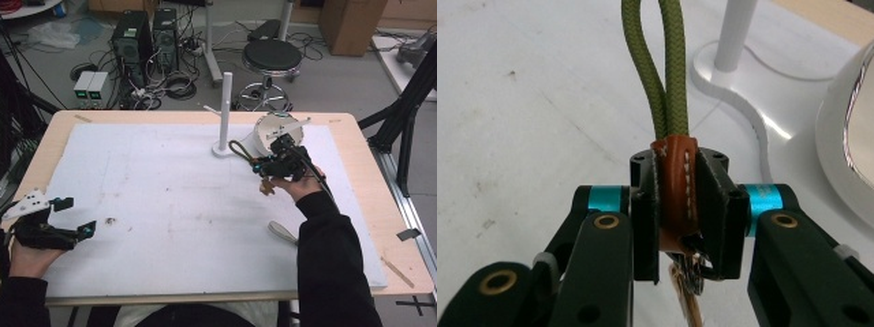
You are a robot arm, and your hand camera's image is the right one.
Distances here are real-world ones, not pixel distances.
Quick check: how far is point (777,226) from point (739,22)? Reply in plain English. Point (777,226) and point (739,22) sit about 19.0 cm from each other.
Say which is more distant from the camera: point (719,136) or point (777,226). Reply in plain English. Ranking point (719,136) and point (777,226) by depth, the farther comes out as point (719,136).
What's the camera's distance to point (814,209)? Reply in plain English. The distance between the lens and point (814,209) is 20.3 cm.
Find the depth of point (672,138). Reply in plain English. The depth of point (672,138) is 9.7 cm.
